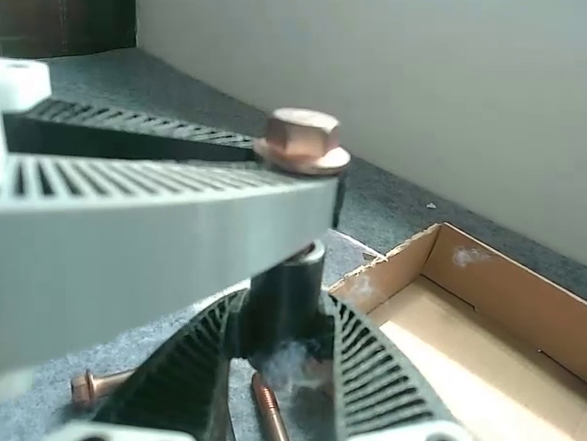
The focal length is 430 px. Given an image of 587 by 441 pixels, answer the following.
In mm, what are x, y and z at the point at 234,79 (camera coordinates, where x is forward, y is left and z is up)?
(619, 83, 199)

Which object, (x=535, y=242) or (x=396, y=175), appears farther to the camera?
(x=396, y=175)

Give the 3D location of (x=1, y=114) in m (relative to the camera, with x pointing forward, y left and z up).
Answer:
(0.085, 0.056, 0.020)

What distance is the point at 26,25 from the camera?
1.967 ft

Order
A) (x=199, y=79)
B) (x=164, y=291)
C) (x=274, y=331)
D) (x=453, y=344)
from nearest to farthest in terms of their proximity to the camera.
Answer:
(x=164, y=291), (x=274, y=331), (x=453, y=344), (x=199, y=79)

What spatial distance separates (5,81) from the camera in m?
0.085

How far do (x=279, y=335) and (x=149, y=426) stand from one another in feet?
0.122

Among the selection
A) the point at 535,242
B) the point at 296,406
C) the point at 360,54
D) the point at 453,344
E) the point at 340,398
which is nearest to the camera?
the point at 340,398

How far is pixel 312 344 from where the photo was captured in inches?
4.31

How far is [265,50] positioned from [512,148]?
1.067 feet

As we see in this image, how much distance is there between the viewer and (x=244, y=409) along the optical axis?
235 millimetres

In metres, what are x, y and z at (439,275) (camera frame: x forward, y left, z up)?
(0.343, -0.116, -0.044)

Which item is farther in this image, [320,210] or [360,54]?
[360,54]

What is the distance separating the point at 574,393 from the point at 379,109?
0.334m

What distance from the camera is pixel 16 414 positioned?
0.701 ft

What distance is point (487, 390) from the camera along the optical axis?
0.270m

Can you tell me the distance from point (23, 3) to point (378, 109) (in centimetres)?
49.1

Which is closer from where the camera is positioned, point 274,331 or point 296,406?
point 274,331

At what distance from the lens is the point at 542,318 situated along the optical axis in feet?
0.970

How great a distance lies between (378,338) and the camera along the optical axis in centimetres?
10.0

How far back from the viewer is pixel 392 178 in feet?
1.648

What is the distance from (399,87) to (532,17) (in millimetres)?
138
